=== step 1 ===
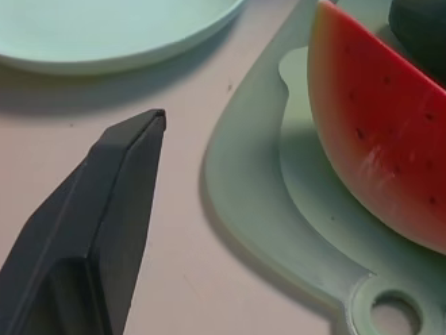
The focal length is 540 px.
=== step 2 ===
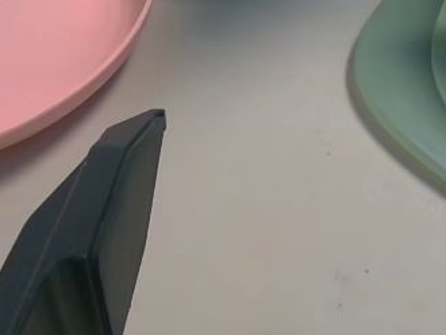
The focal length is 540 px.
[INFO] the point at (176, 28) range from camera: 25.6 cm.
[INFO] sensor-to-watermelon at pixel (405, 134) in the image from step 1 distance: 18.9 cm.
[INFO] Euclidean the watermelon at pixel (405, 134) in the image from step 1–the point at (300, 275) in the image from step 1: 6.5 cm.
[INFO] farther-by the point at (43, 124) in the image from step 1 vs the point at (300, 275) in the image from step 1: 5.8 cm.
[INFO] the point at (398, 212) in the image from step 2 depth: 19.1 cm.
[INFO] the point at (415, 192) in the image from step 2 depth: 19.4 cm.
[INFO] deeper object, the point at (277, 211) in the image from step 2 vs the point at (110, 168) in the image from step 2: The point at (277, 211) in the image from step 2.
